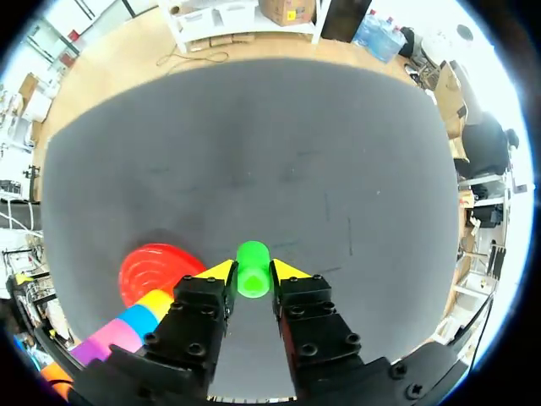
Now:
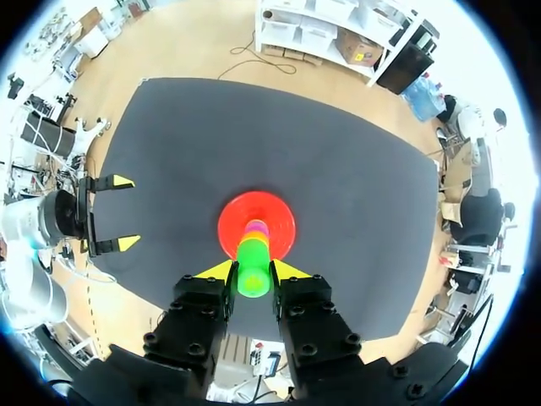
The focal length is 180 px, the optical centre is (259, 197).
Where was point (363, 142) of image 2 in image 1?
[299, 92]
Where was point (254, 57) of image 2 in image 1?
[182, 60]
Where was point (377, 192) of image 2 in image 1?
[353, 171]
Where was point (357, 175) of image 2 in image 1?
[301, 154]
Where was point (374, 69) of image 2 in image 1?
[314, 23]
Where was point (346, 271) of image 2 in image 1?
hidden
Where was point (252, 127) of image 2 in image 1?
[121, 150]
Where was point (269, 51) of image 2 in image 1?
[194, 47]
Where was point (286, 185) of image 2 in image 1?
[177, 221]
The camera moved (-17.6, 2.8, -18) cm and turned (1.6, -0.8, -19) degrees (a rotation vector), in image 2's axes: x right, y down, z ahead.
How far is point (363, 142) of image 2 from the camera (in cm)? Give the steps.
Match in image 1: (299, 92)
Lens distortion: too large to triangulate
Estimated depth ≈ 41.6 cm
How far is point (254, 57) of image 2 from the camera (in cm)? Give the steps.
Match in image 1: (182, 60)
Lens distortion: too large to triangulate
Estimated depth ≈ 123.1 cm
